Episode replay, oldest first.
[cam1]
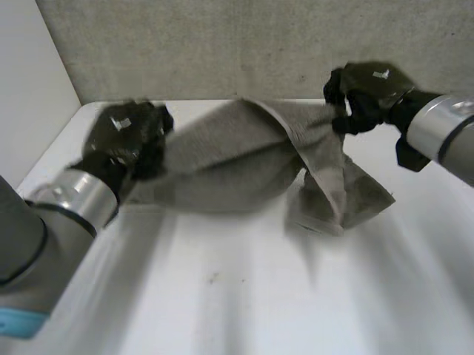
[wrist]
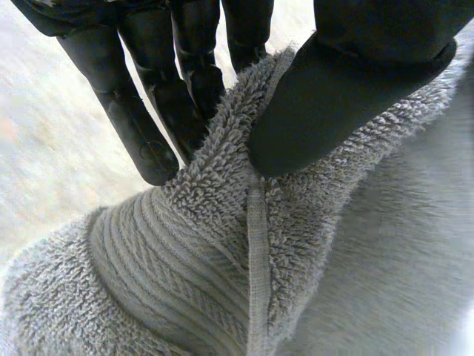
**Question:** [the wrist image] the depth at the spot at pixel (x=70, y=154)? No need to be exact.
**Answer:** Approximately 24 inches

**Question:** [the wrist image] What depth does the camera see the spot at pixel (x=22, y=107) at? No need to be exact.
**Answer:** Approximately 23 inches

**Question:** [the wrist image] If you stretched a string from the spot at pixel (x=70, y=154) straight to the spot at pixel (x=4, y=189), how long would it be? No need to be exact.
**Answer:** Approximately 5 inches

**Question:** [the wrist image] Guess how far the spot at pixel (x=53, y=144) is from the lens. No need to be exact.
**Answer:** Approximately 23 inches

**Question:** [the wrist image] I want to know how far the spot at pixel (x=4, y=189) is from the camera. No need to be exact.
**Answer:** Approximately 22 inches

